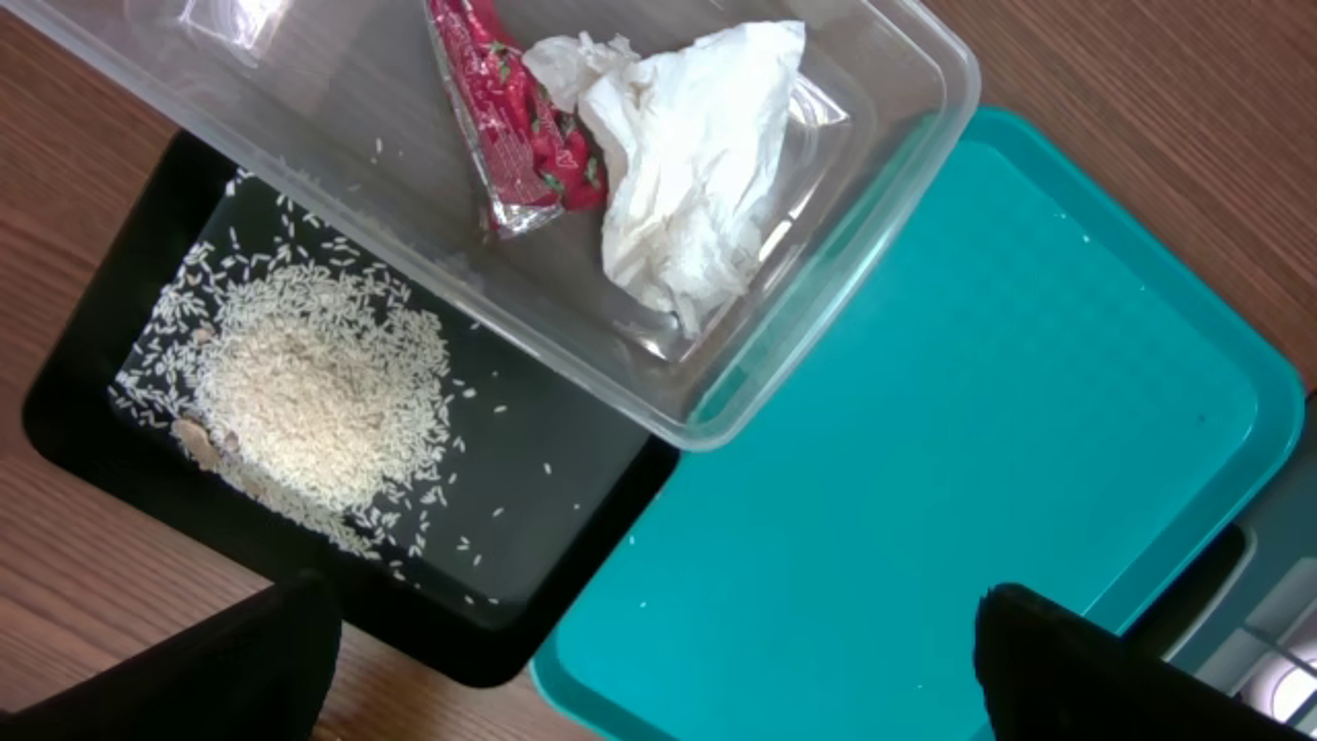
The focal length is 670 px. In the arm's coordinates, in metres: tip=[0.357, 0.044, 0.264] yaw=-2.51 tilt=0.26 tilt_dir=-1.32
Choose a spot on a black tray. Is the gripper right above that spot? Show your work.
Black tray: at (478, 645)
Where the gripper would land: (609, 330)
Error right in the picture ≈ -0.077 m
Error up in the picture ≈ -0.184 m
Picture right, in the arm's axes = (cos(yaw), sin(yaw)) = (cos(-2.51), sin(-2.51)) = (-0.807, -0.590)
Picture up, in the arm's axes = (-sin(yaw), cos(yaw)) = (0.590, -0.807)
Move = error right * picture right + error up * picture up = -0.077 * (-0.807, -0.590) + (-0.184) * (0.590, -0.807) = (-0.046, 0.194) m
Target = tip + move = (0.357, 0.044) + (-0.046, 0.194) = (0.311, 0.238) m
Length of the move = sqrt((-0.046)^2 + 0.194^2) = 0.199 m
Lined up (within 0.02 m)? 0.199 >= 0.02, so no
